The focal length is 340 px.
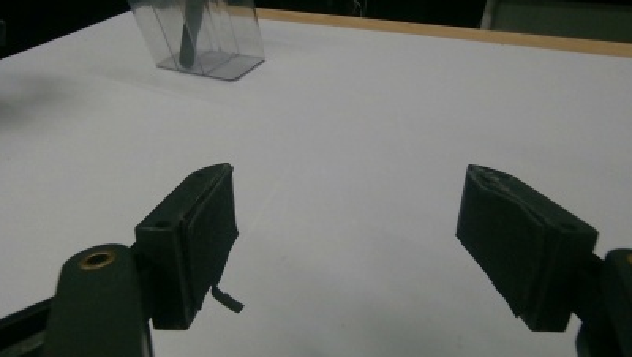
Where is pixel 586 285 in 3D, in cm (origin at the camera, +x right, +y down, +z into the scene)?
(5.5, 2.2, 6.8)

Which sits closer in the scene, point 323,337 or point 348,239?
point 323,337

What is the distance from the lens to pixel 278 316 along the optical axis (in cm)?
16.0

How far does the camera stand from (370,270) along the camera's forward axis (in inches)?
6.81

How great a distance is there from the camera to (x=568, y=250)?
0.069m

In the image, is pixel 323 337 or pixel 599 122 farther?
pixel 599 122

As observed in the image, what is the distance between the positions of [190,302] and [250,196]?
0.149 metres

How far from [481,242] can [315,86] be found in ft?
0.858

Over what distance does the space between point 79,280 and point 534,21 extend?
1.722 meters

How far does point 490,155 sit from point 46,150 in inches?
13.86

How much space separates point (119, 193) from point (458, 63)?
314 mm

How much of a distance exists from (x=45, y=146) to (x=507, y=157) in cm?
36.9

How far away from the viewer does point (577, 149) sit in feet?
0.726

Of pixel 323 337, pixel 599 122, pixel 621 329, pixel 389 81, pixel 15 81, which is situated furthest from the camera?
pixel 15 81

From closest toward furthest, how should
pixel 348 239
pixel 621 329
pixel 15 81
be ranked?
pixel 621 329
pixel 348 239
pixel 15 81

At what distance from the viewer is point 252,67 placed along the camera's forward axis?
369mm

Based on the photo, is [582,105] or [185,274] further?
[582,105]

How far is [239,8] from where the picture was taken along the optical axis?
0.331m

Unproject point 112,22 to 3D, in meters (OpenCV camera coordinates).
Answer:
(-0.327, -0.251, 0.553)

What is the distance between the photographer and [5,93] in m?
0.383

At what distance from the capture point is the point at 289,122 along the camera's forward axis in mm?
285

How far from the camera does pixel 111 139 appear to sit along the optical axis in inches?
11.58

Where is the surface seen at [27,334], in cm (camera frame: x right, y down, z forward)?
(-5.3, 2.8, 6.3)
